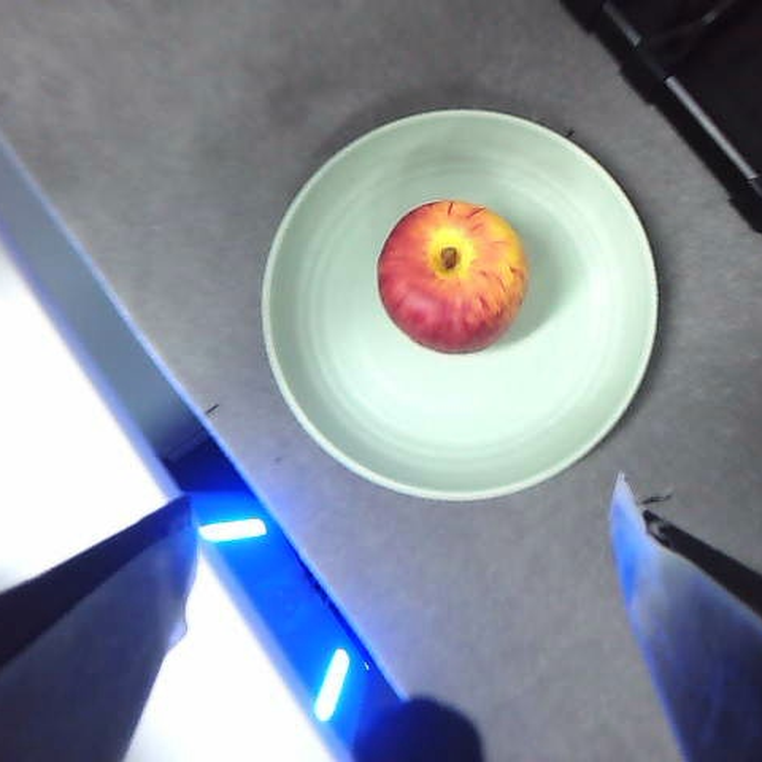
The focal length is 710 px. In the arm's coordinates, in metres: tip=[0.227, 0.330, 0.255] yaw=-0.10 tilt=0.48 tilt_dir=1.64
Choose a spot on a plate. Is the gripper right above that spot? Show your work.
Plate: at (431, 424)
Going straight down, the gripper lands at: (443, 475)
Gap right in the image ~ -0.007 m
Gap up in the image ~ 0.026 m
Image right, in the arm's axes = (cos(yaw), sin(yaw)) = (cos(-0.10), sin(-0.10)) = (0.995, -0.100)
Image up, in the arm's axes = (-sin(yaw), cos(yaw)) = (0.100, 0.995)
Move = gap right * image right + gap up * image up = -0.007 * (0.995, -0.100) + 0.026 * (0.100, 0.995) = (-0.004, 0.027) m
New position = tip + move = (0.227, 0.330) + (-0.004, 0.027) = (0.223, 0.357) m
Length of the move = sqrt((-0.004)**2 + 0.027**2) = 0.027 m
Lined up (within 0.02 m)? 0.027 >= 0.02, so no
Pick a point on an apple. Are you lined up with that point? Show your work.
Apple: at (451, 269)
Going straight down, the gripper lands at: (443, 475)
Gap right in the image ~ 0.005 m
Gap up in the image ~ 0.092 m
Image right, in the arm's axes = (cos(yaw), sin(yaw)) = (cos(-0.10), sin(-0.10)) = (0.995, -0.100)
Image up, in the arm's axes = (-sin(yaw), cos(yaw)) = (0.100, 0.995)
Move = gap right * image right + gap up * image up = 0.005 * (0.995, -0.100) + 0.092 * (0.100, 0.995) = (0.014, 0.091) m
New position = tip + move = (0.227, 0.330) + (0.014, 0.091) = (0.241, 0.421) m
Length of the move = sqrt(0.014**2 + 0.091**2) = 0.092 m
Lined up (within 0.02 m)? 0.092 >= 0.02, so no
